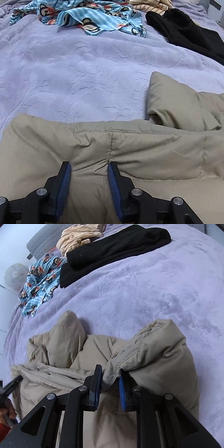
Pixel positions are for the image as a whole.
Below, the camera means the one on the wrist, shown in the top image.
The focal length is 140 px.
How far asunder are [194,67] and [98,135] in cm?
30.0

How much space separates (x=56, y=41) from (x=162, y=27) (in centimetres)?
31.0

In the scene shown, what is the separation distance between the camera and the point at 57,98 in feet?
0.598

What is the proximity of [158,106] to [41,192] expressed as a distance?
5.45 inches

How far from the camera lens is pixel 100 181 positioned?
10.9 centimetres

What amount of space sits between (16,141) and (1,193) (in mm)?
59

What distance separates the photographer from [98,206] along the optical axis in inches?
3.71

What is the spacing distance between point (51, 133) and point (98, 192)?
0.238ft

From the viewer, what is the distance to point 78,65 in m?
0.217

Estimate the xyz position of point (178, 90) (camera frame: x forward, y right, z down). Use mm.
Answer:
(162, 86, -29)

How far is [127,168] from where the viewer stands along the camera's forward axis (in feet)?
0.380

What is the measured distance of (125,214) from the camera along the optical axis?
60 mm

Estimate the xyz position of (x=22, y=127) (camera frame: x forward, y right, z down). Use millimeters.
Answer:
(130, -98, 15)

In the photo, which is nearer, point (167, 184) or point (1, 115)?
point (167, 184)

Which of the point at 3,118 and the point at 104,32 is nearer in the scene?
the point at 3,118

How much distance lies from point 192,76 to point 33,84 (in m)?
0.316

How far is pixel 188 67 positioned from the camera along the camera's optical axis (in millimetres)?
279

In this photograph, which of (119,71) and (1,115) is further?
(119,71)

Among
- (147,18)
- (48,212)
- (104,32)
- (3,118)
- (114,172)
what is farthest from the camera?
(147,18)

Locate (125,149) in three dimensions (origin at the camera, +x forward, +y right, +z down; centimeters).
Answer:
(12.1, 1.3, 3.3)

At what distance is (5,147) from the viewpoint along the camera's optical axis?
0.116 metres

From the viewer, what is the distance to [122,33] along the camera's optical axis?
0.960ft

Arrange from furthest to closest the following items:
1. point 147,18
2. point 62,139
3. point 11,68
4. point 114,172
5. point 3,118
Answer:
point 147,18
point 11,68
point 3,118
point 62,139
point 114,172
